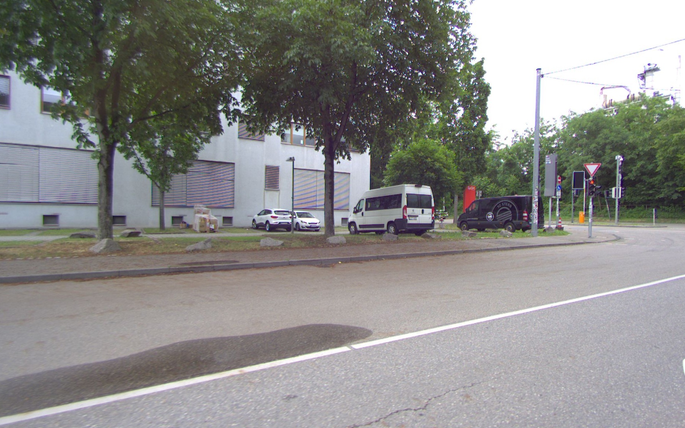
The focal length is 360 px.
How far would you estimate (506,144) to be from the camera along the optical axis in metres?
58.2

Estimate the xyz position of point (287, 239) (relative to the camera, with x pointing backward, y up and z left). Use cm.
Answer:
(-1377, -91, 208)

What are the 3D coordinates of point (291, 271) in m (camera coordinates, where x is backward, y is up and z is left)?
(-8.48, -1.29, 1.19)

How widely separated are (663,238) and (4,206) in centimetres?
3681

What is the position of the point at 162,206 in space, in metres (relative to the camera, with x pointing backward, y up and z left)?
(-26.27, 0.52, 12.87)

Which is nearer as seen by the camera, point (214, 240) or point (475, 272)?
point (475, 272)

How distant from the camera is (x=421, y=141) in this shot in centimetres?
2072

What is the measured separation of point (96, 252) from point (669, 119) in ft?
150

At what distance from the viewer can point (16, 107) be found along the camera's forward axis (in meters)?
22.1

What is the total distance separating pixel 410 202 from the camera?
17.3 metres

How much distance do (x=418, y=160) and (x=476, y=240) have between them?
701cm

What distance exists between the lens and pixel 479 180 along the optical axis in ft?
185

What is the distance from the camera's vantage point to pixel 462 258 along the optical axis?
11235mm

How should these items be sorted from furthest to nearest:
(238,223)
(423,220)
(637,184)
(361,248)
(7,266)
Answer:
(637,184), (238,223), (423,220), (361,248), (7,266)

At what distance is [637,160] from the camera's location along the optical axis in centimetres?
3796

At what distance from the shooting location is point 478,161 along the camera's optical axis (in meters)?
31.5

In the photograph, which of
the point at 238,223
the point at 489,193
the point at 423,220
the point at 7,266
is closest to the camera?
the point at 7,266

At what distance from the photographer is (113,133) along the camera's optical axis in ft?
37.5

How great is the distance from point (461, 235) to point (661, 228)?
18.1 metres

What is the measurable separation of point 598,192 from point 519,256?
161 ft

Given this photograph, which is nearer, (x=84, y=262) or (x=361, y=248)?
(x=84, y=262)

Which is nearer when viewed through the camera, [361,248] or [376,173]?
[361,248]

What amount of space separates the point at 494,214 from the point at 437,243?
11.0 m
